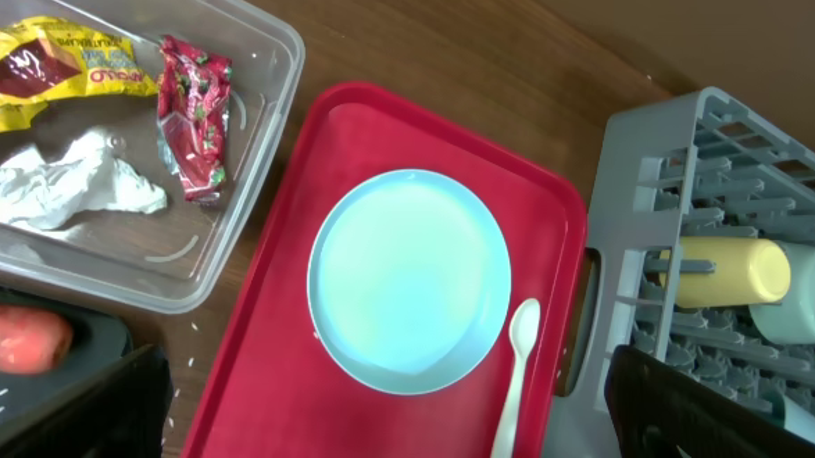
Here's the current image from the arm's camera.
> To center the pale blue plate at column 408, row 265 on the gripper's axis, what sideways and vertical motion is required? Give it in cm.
Right 1.5 cm, then down 14.5 cm
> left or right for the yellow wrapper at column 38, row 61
Left
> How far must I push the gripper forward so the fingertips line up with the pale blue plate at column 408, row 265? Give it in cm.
Approximately 26.1 cm
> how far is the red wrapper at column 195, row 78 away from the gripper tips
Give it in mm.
Approximately 303 mm
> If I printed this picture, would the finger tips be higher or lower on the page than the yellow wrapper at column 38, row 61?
Lower
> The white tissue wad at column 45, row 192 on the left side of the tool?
Yes
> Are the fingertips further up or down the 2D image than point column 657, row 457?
Up
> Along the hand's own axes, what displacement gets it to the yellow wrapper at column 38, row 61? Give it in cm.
Left 21.3 cm, then up 3.4 cm, then forward 20.9 cm
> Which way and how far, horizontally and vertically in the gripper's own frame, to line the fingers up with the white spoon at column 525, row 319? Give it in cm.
Right 12.6 cm, then down 20.8 cm
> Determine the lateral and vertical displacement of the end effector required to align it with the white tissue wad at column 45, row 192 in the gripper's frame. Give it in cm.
Left 22.7 cm, then down 4.6 cm
